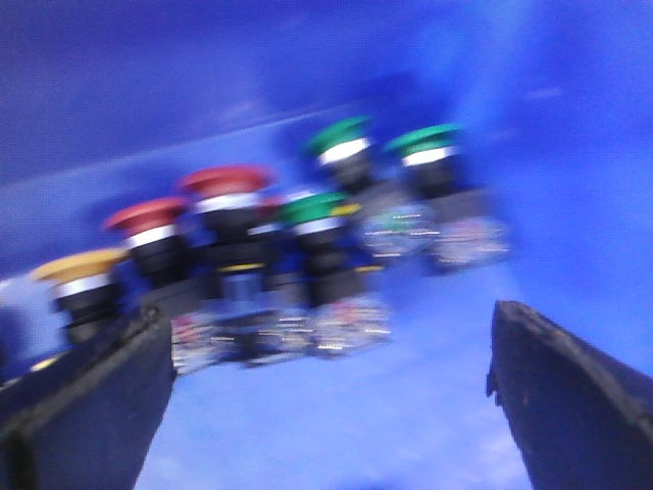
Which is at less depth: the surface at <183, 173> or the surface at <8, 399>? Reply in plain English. The surface at <8, 399> is the nearer one.
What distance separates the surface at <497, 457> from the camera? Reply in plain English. It's about 24.2 centimetres away.
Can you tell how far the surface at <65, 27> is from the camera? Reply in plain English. Roughly 14.9 centimetres.
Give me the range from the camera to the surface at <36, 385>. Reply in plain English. 7.8 centimetres or so.
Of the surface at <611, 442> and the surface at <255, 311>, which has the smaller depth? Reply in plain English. Closer: the surface at <611, 442>
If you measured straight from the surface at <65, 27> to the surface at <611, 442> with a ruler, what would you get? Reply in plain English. They're about 16.6 centimetres apart.
